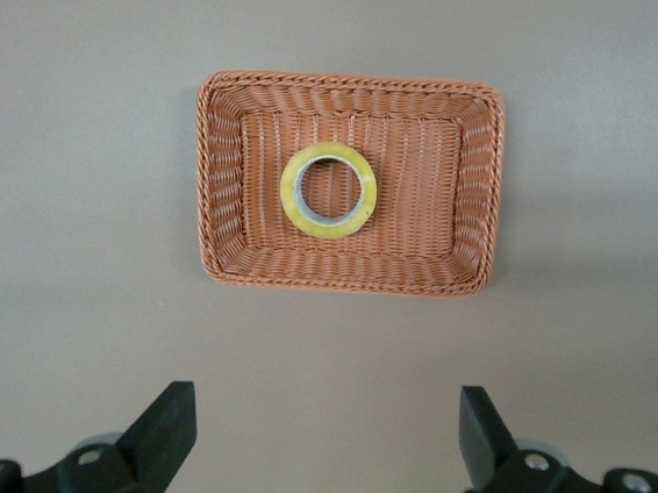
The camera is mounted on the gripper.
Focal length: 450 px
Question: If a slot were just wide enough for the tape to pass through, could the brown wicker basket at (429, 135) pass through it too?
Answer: no

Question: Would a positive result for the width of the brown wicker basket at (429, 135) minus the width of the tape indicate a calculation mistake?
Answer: no

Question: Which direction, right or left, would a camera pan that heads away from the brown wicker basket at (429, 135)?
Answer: left

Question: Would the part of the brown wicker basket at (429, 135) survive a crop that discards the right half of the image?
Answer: no

